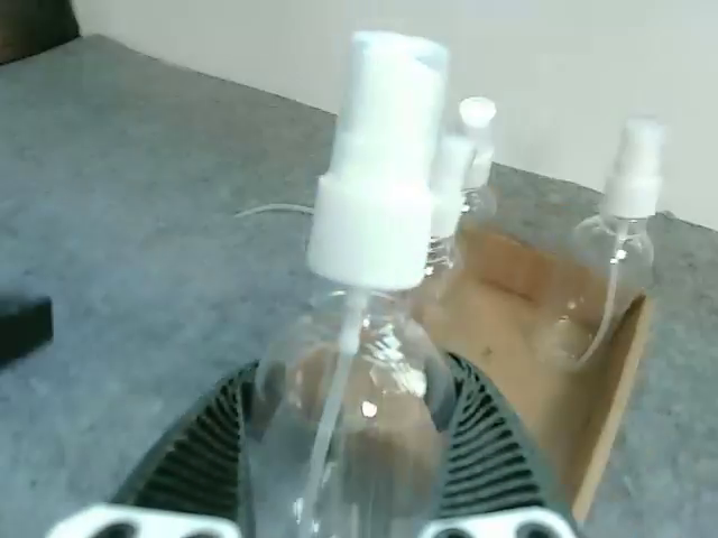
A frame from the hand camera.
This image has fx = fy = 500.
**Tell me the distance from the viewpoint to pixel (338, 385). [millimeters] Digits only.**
107

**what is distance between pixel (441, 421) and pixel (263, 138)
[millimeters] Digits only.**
418

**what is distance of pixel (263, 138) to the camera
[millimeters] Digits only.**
478

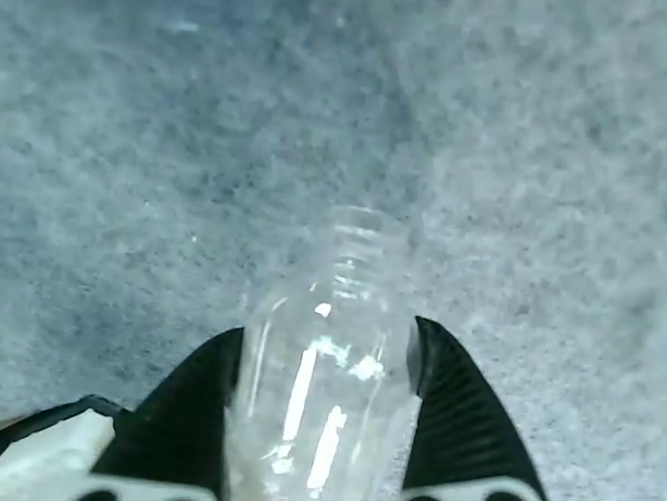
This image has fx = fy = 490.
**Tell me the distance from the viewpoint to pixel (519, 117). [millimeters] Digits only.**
121

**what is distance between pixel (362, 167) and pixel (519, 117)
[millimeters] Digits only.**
41

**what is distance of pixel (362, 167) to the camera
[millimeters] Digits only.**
131

